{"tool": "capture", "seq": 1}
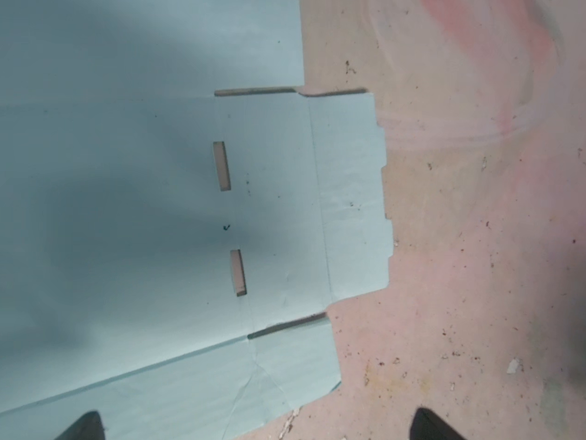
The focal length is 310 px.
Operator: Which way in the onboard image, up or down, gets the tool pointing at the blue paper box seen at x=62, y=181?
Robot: Up.
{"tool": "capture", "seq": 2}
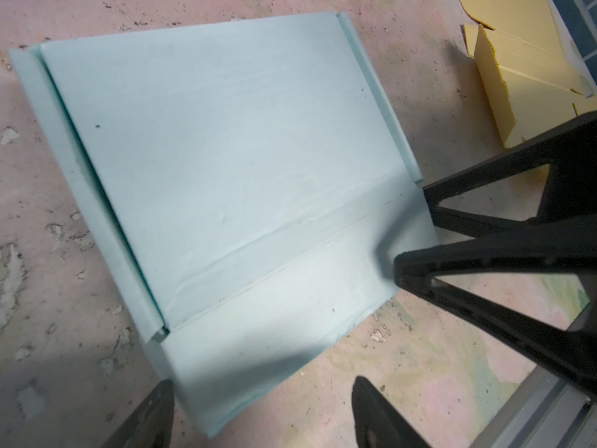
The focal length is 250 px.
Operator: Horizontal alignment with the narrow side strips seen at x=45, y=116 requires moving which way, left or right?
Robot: Left.
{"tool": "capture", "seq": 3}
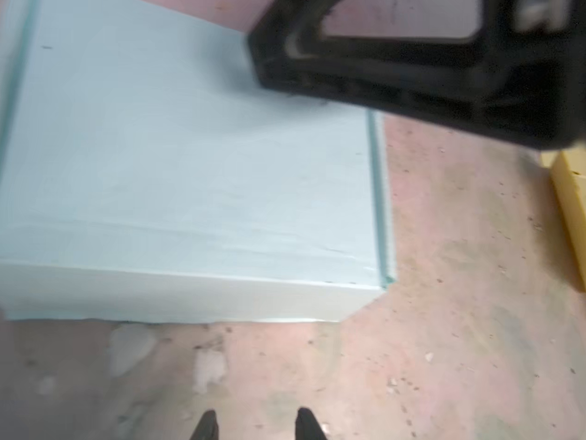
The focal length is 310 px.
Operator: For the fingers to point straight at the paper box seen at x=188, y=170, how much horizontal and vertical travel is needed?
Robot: Left: 2.3 cm and up: 5.8 cm.
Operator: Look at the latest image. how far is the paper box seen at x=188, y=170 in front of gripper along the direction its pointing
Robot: 5.3 cm.
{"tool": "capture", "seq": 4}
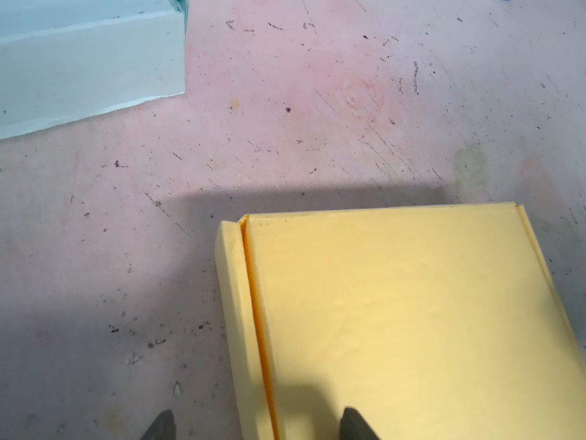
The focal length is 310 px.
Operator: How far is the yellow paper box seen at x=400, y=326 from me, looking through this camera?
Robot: 11.8 cm.
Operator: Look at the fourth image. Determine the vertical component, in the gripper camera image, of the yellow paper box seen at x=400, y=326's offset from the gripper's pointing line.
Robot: Up: 0.9 cm.
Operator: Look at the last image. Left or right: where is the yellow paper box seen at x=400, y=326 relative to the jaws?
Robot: Right.
